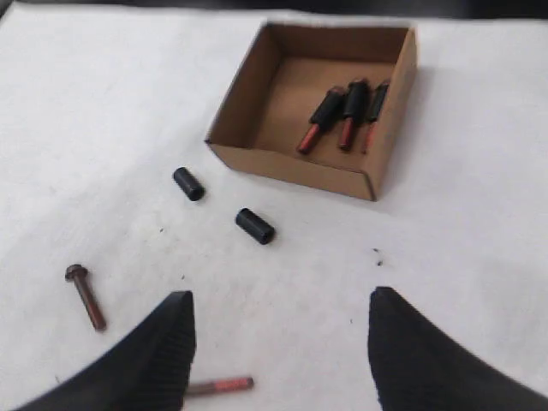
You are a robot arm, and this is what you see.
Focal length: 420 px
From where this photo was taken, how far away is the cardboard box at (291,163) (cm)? About 34.4 cm from the camera.
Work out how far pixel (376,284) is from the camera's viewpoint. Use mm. Depth: 315 mm.
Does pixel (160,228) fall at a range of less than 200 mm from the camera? no
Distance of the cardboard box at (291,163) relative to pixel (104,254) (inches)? About 7.9 in apart.
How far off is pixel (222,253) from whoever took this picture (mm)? Depth: 362 mm.
